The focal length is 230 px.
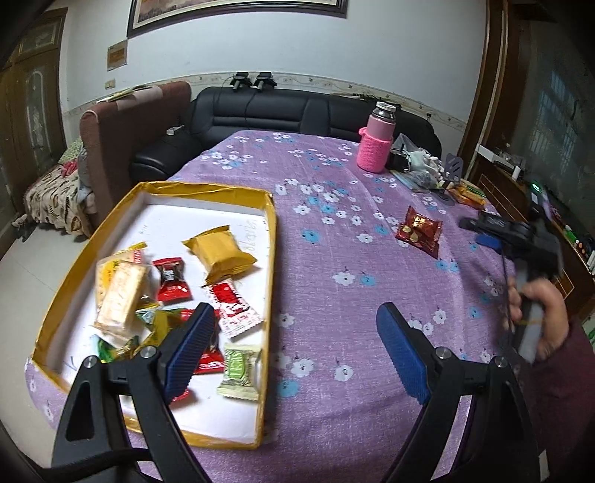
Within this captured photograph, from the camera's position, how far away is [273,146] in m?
0.60

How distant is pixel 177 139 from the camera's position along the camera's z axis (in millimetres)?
1224

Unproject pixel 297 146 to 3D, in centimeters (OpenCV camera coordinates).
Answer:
(0.7, -28.6, 62.1)

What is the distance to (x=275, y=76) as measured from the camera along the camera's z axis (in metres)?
1.34

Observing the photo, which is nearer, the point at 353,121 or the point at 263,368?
the point at 263,368

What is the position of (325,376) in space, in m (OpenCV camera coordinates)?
(0.028, 0.118, 0.183)

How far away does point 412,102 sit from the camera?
4.376ft

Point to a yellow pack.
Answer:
(219, 253)

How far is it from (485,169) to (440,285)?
1352 millimetres

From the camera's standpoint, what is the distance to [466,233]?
15.15 inches

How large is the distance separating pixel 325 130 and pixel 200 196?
49.39 inches

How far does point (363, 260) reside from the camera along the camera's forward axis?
0.30m

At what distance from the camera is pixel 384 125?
0.45 meters

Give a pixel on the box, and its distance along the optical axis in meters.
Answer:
[270,238], 0.260 meters

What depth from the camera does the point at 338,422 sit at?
0.15 metres

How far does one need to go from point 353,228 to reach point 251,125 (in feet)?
4.28

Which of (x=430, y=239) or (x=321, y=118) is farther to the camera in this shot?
(x=321, y=118)

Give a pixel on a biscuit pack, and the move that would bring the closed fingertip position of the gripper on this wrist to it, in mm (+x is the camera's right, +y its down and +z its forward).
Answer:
(121, 294), offset (-168, 12, 41)

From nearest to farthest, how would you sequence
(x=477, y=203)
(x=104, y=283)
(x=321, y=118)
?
(x=104, y=283), (x=477, y=203), (x=321, y=118)

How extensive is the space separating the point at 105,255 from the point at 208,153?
0.36m
